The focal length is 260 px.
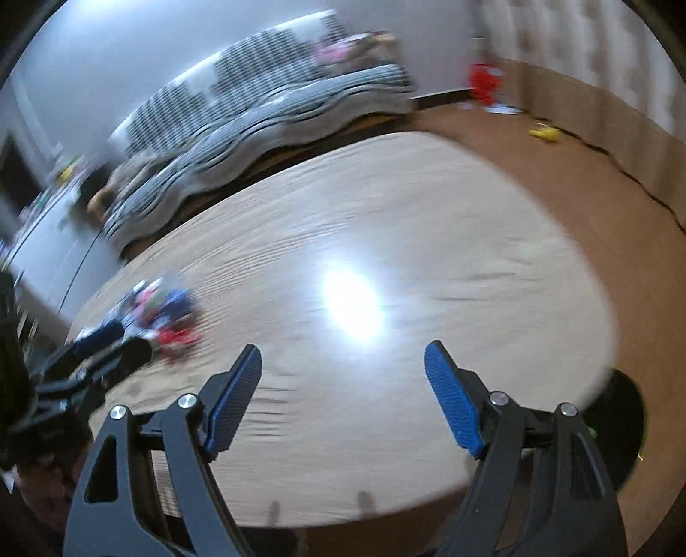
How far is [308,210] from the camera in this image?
1.167 feet

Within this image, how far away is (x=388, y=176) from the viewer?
350 mm

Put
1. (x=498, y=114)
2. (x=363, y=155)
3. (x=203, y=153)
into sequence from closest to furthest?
(x=363, y=155) < (x=203, y=153) < (x=498, y=114)

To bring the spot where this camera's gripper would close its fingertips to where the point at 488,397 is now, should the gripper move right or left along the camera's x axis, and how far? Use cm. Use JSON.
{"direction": "right", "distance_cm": 4.7}

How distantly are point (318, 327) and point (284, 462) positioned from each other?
0.124m

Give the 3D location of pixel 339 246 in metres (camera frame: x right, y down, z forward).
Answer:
(-0.005, -0.038, 0.291)

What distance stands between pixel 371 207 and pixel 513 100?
6.454 feet

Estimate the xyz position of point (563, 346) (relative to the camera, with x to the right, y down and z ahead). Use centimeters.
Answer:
(17.3, 5.3, 15.0)

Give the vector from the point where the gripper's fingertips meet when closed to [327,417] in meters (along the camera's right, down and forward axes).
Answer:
(-0.014, 0.068, 0.052)

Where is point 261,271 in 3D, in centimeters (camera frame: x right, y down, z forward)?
(-10.0, -1.2, 30.7)

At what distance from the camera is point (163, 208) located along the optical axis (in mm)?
923

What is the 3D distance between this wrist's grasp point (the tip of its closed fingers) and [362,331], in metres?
0.091

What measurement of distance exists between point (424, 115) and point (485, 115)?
44.9 centimetres

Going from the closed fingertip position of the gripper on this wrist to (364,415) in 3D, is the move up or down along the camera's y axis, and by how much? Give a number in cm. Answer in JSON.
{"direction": "down", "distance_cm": 6.3}

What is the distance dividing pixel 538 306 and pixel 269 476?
26.1 centimetres

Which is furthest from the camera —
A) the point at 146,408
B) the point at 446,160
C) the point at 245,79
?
the point at 245,79

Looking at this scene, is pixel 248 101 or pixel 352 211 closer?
pixel 352 211

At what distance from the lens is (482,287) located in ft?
0.681

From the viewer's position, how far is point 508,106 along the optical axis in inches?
53.28

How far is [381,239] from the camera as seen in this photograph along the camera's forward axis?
278mm

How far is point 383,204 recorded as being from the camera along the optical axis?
0.314m

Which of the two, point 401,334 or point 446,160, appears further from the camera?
point 446,160

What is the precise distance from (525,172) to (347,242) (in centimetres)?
111.4

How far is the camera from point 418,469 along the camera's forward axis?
0.139m

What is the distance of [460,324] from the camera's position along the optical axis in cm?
19.5

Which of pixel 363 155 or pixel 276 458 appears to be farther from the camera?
pixel 363 155

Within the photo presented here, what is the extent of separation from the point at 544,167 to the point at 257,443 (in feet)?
4.627
